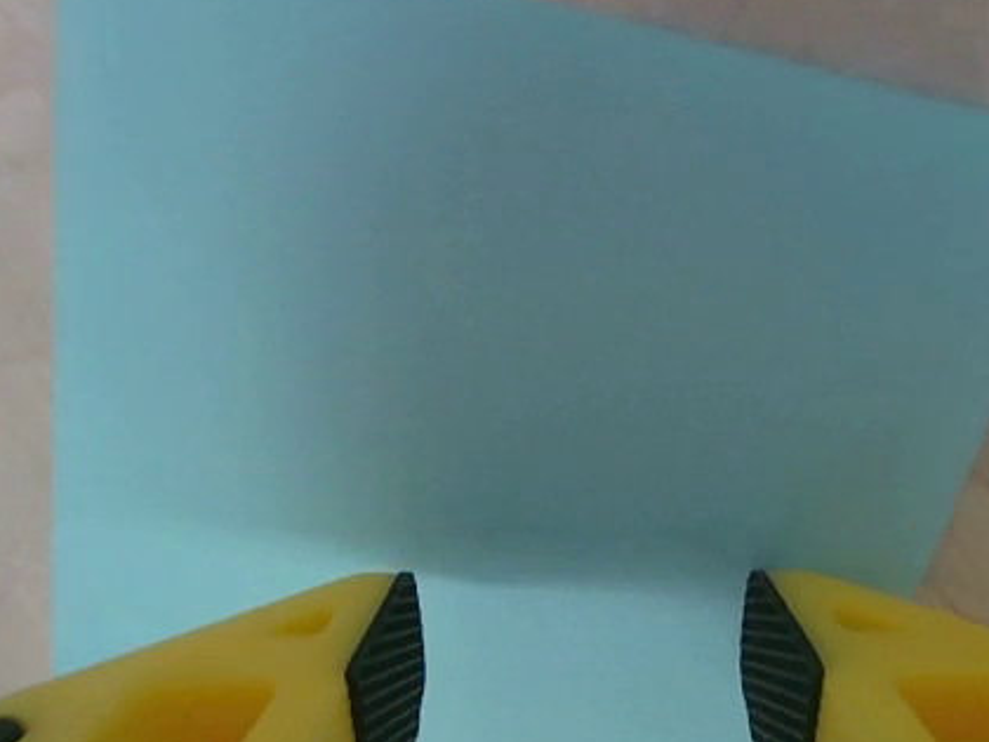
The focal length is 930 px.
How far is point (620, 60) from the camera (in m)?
0.081
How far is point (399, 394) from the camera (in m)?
0.096
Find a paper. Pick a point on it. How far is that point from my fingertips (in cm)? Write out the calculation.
Where the fingertips would meet: at (580, 618), depth ≈ 9.3 cm
Paper: at (521, 300), depth ≈ 9.0 cm
Ahead = object depth - fingertip depth = 9.0 - 9.3 = -0.3 cm
Right of the fingertips ≈ -0.6 cm
Down from the fingertips ≈ -3.2 cm
Distance = sqrt(ahead^2 + right^2 + down^2) = sqrt((-0.3)^2 + (-0.6)^2 + (-3.2)^2) = 3.3 cm
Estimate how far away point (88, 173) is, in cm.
9.7
